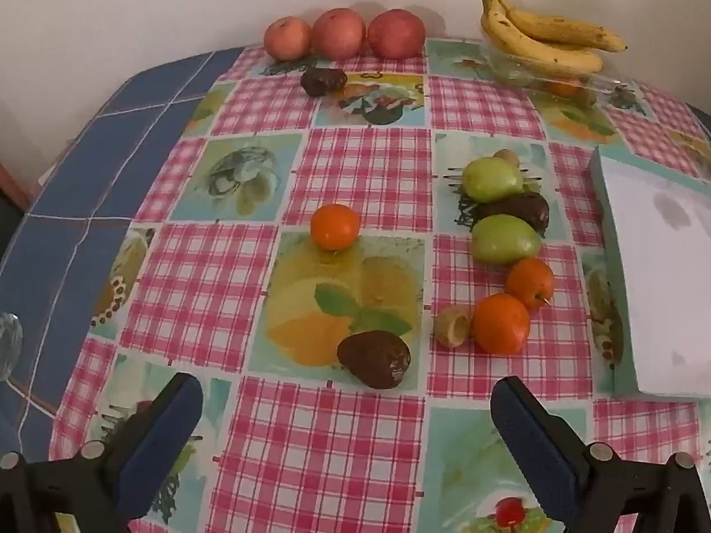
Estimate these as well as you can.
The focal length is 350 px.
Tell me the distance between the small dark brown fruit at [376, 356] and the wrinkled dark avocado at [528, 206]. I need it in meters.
0.158
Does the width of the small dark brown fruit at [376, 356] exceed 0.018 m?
Yes
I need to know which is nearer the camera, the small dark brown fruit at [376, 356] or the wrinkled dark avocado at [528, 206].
small dark brown fruit
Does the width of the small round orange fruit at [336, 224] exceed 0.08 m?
No
